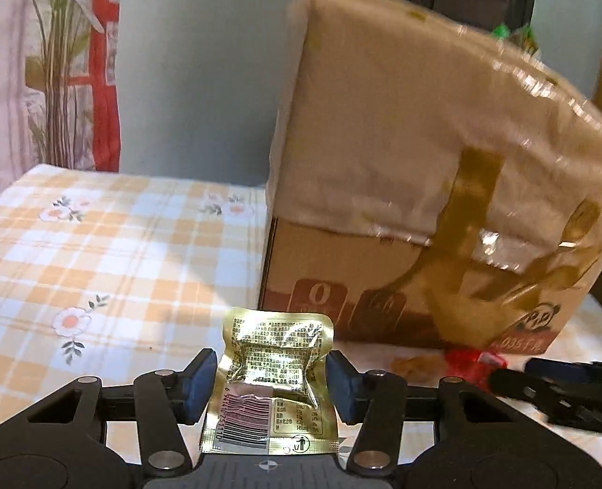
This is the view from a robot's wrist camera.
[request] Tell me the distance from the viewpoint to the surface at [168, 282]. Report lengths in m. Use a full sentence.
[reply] Looking through the camera, the surface at [168, 282] is about 0.261 m away.
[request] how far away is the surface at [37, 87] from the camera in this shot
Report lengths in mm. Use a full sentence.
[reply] Along the camera's viewing axis, the surface at [37, 87] is 385 mm out.
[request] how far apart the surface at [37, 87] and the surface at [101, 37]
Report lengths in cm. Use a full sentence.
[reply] The direct distance between the surface at [37, 87] and the surface at [101, 37] works out to 20.6 cm.
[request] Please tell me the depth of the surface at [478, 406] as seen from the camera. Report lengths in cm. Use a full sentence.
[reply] The estimated depth of the surface at [478, 406] from the camera is 7.7 cm.
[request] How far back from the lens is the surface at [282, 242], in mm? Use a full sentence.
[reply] In camera coordinates, the surface at [282, 242] has a depth of 203 mm.
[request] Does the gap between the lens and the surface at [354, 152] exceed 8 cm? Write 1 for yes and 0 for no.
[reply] 1
